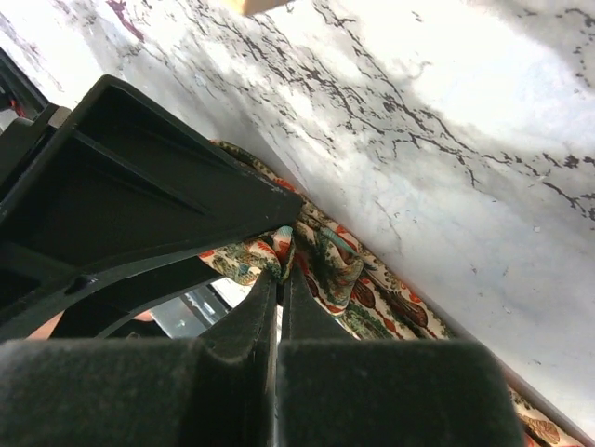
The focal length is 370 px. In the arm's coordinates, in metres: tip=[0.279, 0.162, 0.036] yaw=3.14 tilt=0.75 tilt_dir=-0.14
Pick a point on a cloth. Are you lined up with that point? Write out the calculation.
Cloth: pixel (351, 284)
Spot straight below the gripper: (323, 241)
Gap right in the picture ≈ 0.025 m
Gap up in the picture ≈ 0.003 m
Picture right, in the arm's axes = (cos(yaw), sin(yaw)) = (cos(3.14), sin(3.14)) = (-1.000, 0.002)
Picture up, in the arm's axes = (-sin(yaw), cos(yaw)) = (-0.002, -1.000)
Move = gap right × picture right + gap up × picture up = 0.025 × (-1.000, 0.002) + 0.003 × (-0.002, -1.000) = (-0.025, -0.003) m
Target = tip + move = (0.279, 0.162) + (-0.025, -0.003) = (0.254, 0.159) m
Distance to move = √((-0.025)² + (-0.003)²) = 0.025 m
Lined up (within 0.02 m)? 0.025 ≥ 0.02, so no
